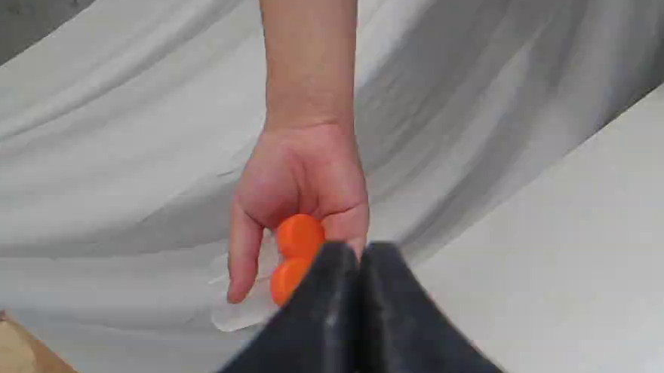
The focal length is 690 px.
Not the pixel distance, the real one: how far is the spot at pixel <487, 344> from the spot at pixel <182, 237>? Roughly is fine.
3 ft.
In three-dimensional space, how far apart are the spot at pixel <159, 157> and the spot at pixel <4, 55>? Roughly is fine.
11 ft.
How far off is the spot at pixel <159, 157> from whoever took this picture? Roughly is fine.
4 ft.
Distance, the spot at pixel <114, 253> to the spot at pixel <652, 2>? Roughly is fine.
4 ft.
